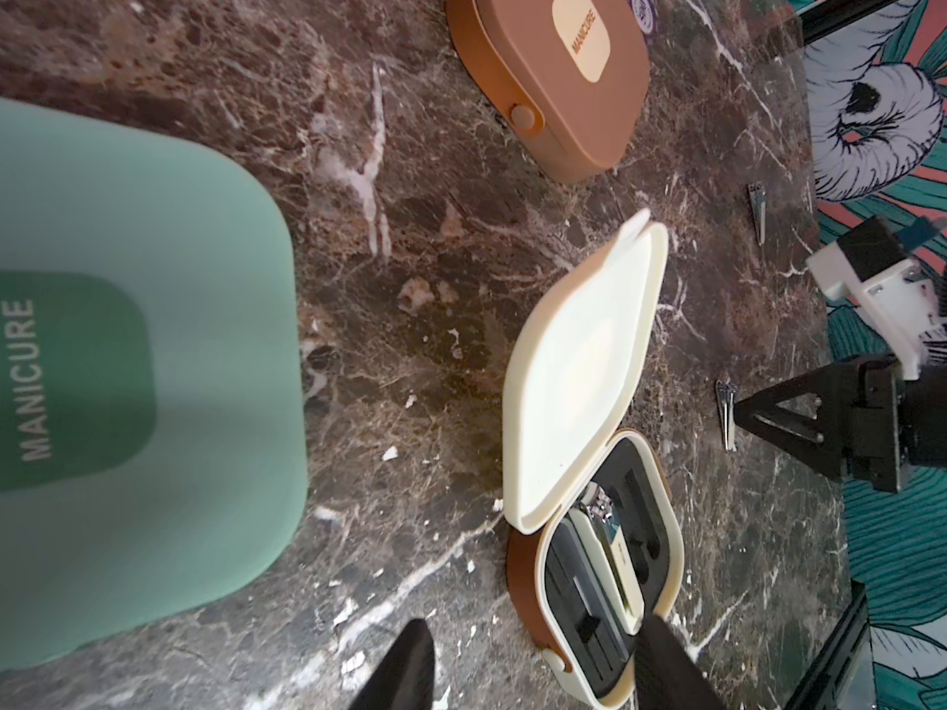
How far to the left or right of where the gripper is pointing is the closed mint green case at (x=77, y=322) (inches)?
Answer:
Left by 3.8 inches.
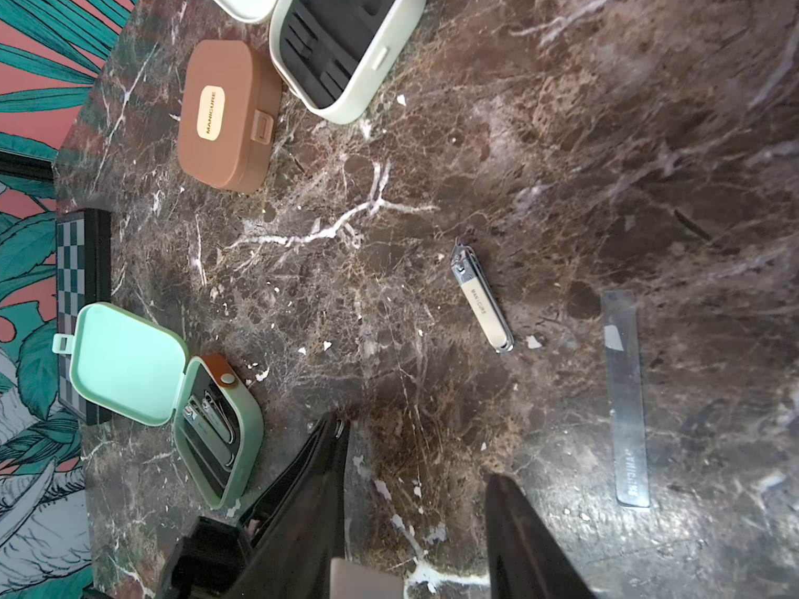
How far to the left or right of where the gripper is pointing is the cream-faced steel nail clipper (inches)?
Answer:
Right by 1.5 inches.
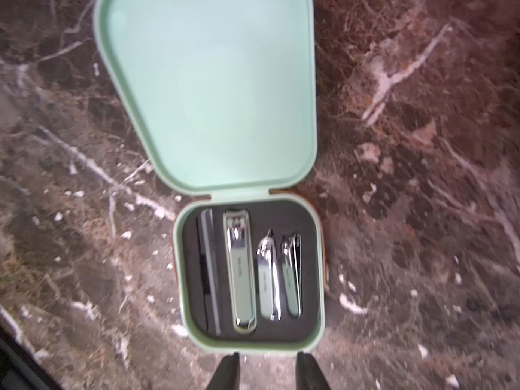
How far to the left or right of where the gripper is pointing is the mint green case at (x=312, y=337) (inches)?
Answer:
Right by 1.3 inches.
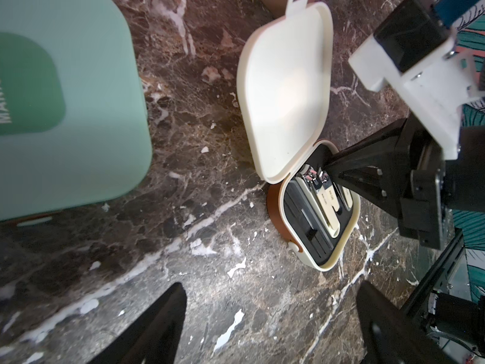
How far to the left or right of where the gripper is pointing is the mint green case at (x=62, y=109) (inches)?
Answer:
Left by 3.8 inches.
